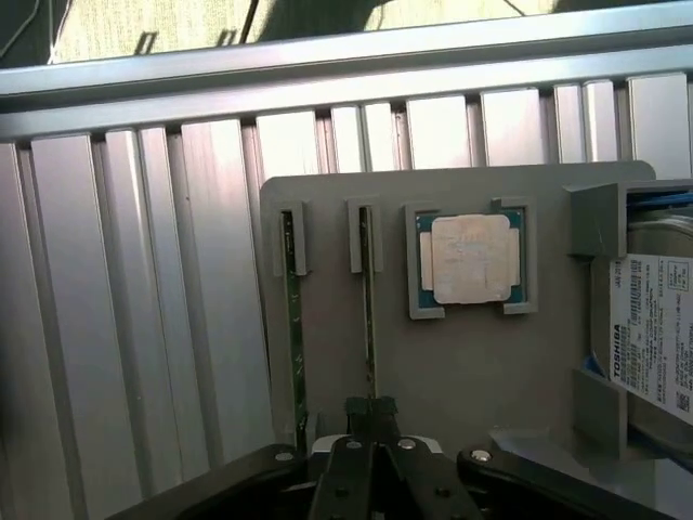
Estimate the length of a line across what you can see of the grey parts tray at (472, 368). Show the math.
True span: about 17.0 cm
Edge pixels: (267, 318), (588, 305)
Span in the image = sqrt((588 - 267)^2 + (318 - 305)^2) = 321 px
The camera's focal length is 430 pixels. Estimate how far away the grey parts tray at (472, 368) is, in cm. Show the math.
Depth = focal length * true span / span in the image = 430 * 17.0 / 321 = 22.8 cm
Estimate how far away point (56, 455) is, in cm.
23.3
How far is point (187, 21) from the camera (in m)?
1.03
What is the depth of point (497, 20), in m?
0.22
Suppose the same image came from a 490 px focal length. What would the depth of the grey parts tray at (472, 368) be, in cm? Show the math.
Depth = focal length * true span / span in the image = 490 * 17.0 / 321 = 26.0 cm
